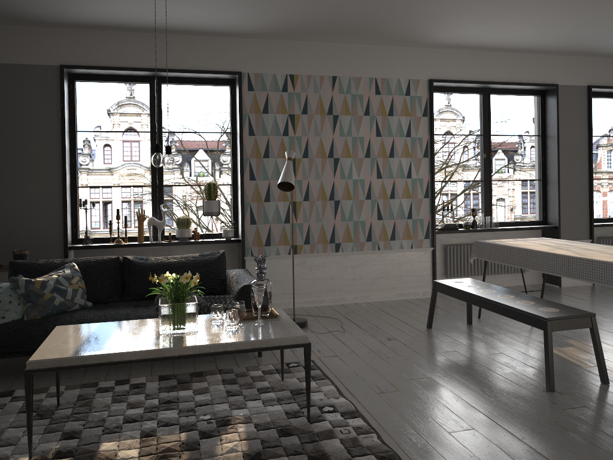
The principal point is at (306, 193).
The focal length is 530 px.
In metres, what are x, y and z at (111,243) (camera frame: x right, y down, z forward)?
(-2.06, 0.52, 5.58)

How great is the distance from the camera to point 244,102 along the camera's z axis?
5.82 metres

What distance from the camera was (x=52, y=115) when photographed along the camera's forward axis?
17.5 ft

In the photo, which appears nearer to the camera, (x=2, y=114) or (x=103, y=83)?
(x=2, y=114)

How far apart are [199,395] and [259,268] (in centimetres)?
90

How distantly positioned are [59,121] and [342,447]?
4284mm

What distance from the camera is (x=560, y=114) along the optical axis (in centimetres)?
688

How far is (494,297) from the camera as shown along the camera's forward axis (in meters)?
4.13

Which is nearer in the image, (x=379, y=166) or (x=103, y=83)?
(x=379, y=166)

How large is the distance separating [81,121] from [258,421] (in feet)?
114

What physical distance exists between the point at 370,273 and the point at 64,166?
3517 mm

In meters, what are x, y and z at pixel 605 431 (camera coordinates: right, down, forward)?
(1.60, 1.27, 2.83)

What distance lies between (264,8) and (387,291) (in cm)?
345

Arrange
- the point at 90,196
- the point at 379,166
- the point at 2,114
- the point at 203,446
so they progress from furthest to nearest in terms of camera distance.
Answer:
the point at 90,196
the point at 379,166
the point at 2,114
the point at 203,446

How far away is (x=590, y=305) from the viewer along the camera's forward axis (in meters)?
5.80

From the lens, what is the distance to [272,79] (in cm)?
591

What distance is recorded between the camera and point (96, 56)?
544 centimetres

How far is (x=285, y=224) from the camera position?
19.5 ft

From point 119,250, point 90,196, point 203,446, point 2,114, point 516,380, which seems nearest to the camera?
point 203,446

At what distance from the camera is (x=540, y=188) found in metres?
7.05

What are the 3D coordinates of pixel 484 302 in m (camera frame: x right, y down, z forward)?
(1.39, 0.85, 4.14)

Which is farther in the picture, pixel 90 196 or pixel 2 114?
pixel 90 196

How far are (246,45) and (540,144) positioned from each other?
408 cm
